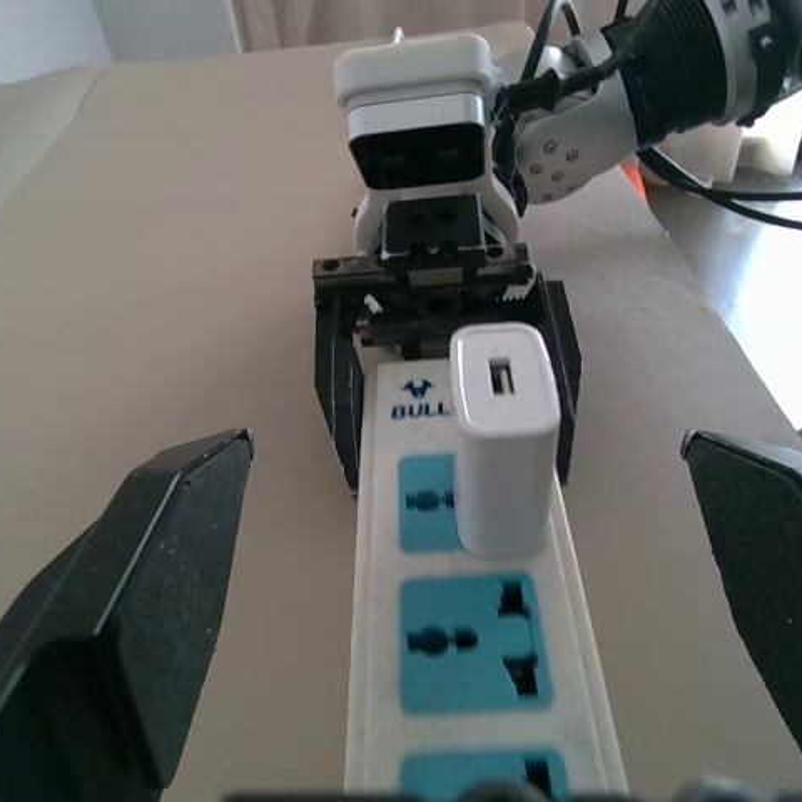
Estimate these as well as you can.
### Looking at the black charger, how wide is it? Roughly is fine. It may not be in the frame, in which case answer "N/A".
N/A

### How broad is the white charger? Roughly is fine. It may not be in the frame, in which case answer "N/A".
roughly 20 mm

